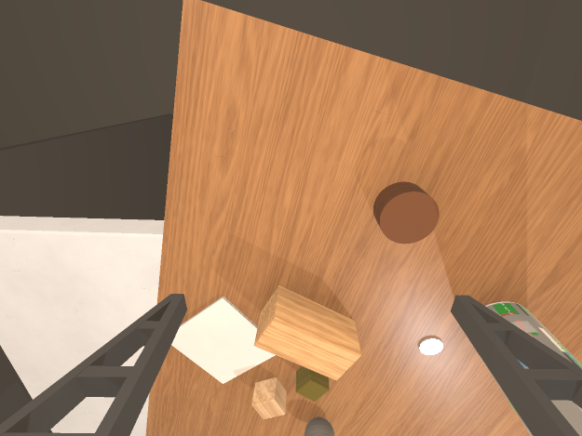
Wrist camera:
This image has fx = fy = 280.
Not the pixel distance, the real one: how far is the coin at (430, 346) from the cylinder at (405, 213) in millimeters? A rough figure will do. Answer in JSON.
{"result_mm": 154}
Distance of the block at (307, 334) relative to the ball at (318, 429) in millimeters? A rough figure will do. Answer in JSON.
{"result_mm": 160}
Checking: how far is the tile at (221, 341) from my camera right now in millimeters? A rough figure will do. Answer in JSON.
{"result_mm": 272}
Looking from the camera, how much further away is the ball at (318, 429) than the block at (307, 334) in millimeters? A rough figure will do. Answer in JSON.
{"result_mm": 83}
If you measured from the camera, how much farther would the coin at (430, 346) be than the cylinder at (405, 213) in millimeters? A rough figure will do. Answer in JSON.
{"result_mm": 75}
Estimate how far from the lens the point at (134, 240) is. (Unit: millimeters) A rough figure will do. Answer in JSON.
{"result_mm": 231}
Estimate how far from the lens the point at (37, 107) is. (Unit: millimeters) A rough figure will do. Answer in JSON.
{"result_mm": 1083}
